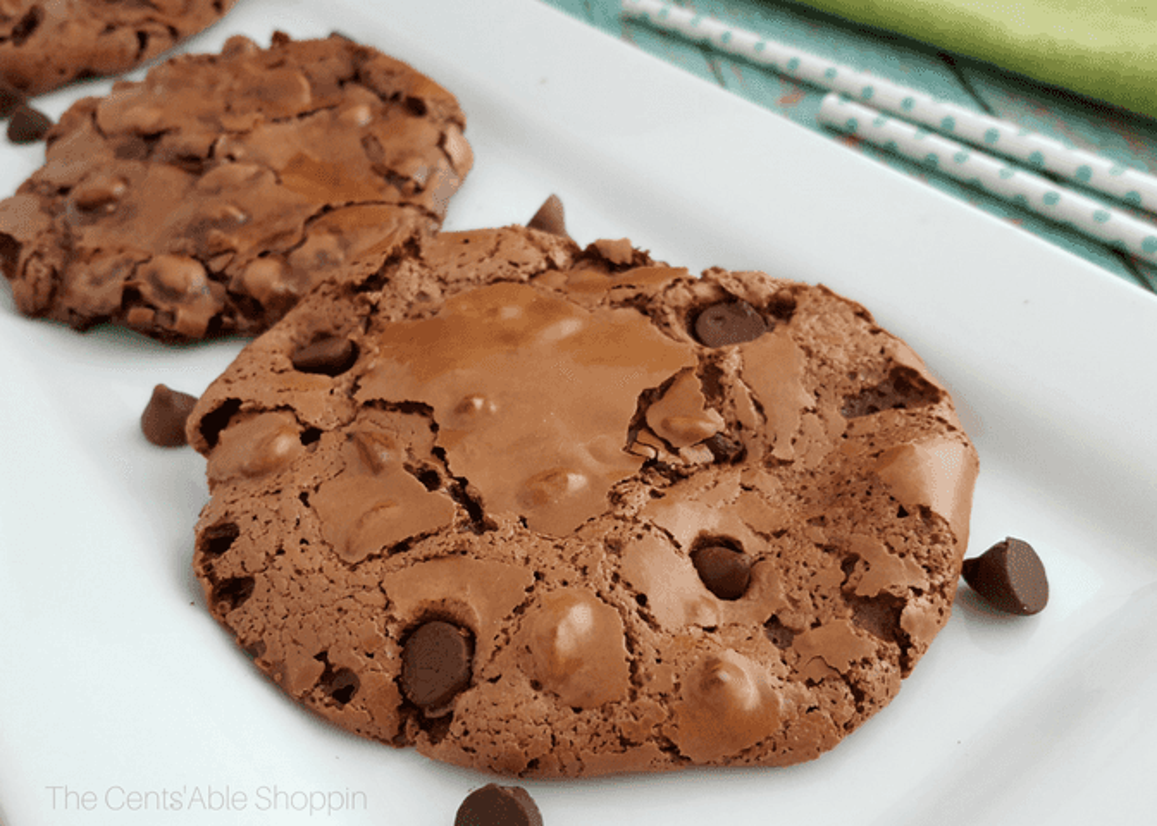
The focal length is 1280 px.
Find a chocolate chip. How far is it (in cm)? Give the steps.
Pixel: (1009, 577)
Edges: (965, 560), (1047, 597)
Apparent size = √((1047 − 965)² + (597 − 560)²) = 90 px
Physical size ≈ 1.1 cm
Depth = focal length × physical size ÷ apparent size = 1280 × 1.1 ÷ 90 = 15.6 cm
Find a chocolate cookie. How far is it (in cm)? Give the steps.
Pixel: (581, 510)
Edges: (209, 482), (966, 530)
Apparent size = √((966 − 209)² + (530 − 482)²) = 759 px
Physical size ≈ 8.9 cm
Depth = focal length × physical size ÷ apparent size = 1280 × 8.9 ÷ 759 = 15.0 cm
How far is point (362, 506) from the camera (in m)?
0.150
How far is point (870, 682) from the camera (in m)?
0.141
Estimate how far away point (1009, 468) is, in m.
0.170
